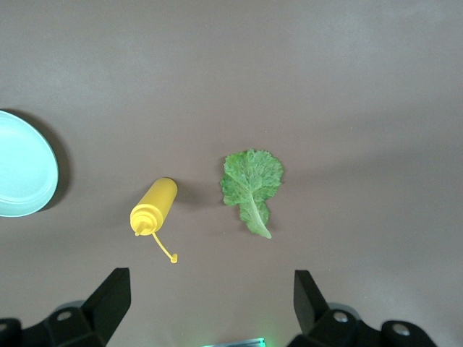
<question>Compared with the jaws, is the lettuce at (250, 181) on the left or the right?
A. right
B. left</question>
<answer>A</answer>
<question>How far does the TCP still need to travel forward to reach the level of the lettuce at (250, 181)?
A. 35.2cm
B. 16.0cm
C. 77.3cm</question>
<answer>A</answer>
